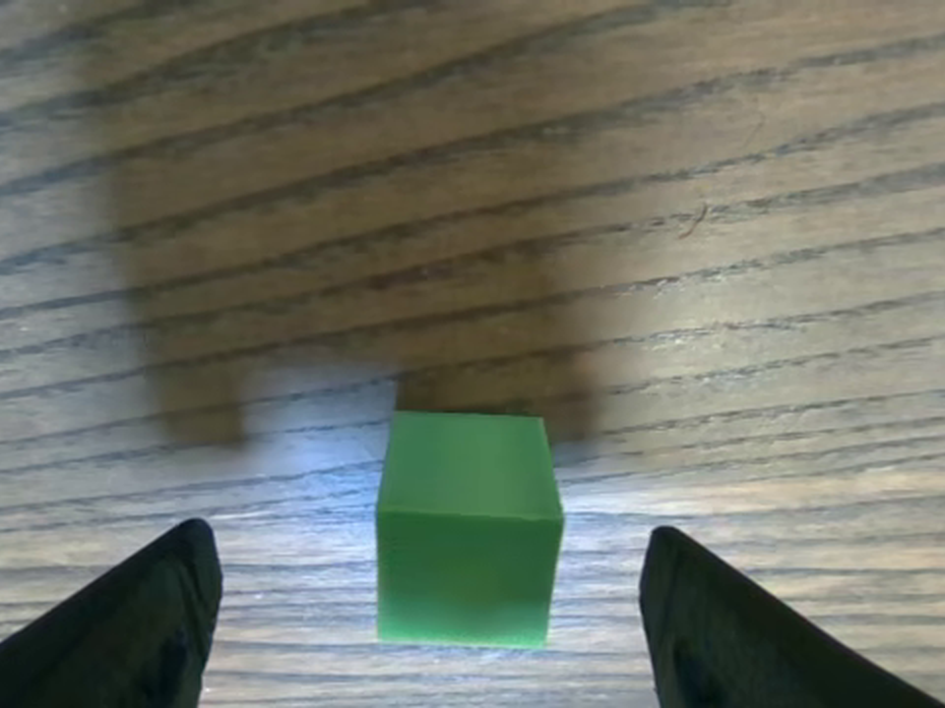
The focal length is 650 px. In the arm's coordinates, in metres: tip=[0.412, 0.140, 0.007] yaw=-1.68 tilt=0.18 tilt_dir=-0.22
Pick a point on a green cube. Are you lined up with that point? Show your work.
Green cube: pixel (469, 526)
Going straight down, the gripper lands at: (432, 550)
Error right in the picture ≈ 0.005 m
Error up in the picture ≈ 0.010 m
Picture right, in the arm's axes = (cos(yaw), sin(yaw)) = (cos(-1.68), sin(-1.68)) = (-0.109, -0.994)
Picture up, in the arm's axes = (-sin(yaw), cos(yaw)) = (0.994, -0.109)
Move = error right * picture right + error up * picture up = 0.005 * (-0.109, -0.994) + 0.010 * (0.994, -0.109) = (0.009, -0.006) m
Goal = tip + move = (0.412, 0.140) + (0.009, -0.006) = (0.421, 0.134) m
Length of the move = sqrt(0.009^2 + (-0.006)^2) = 0.011 m
Lined up (within 0.02 m)? 0.011 < 0.02, so yes
